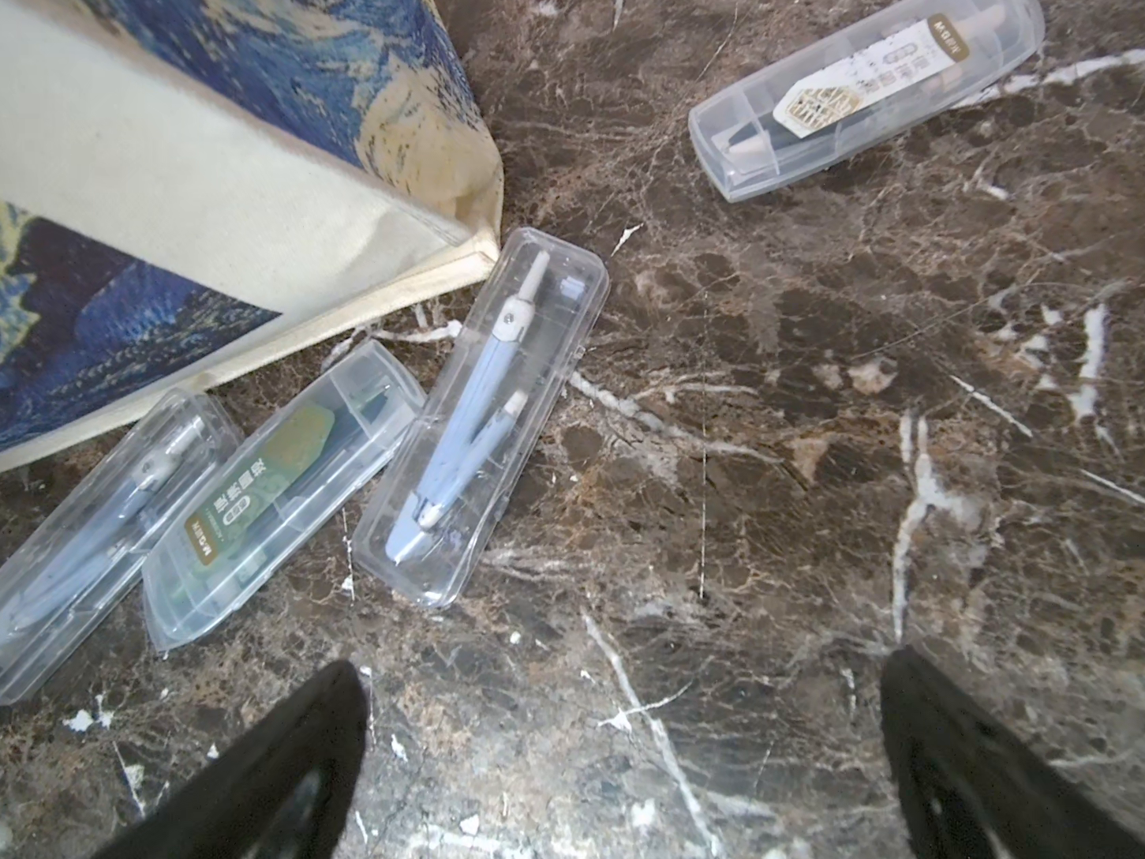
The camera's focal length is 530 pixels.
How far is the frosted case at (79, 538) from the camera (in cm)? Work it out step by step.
Actual size ≈ 4.7 cm
Opposite edges: (52, 513), (129, 585)
Apparent size = √((129 − 52)² + (585 − 513)²) = 105 px
Depth = focal length × actual size / apparent size = 530 × 4.7 / 105 = 23.7 cm
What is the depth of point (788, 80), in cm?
20.8
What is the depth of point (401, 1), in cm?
18.8
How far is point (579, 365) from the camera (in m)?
0.22
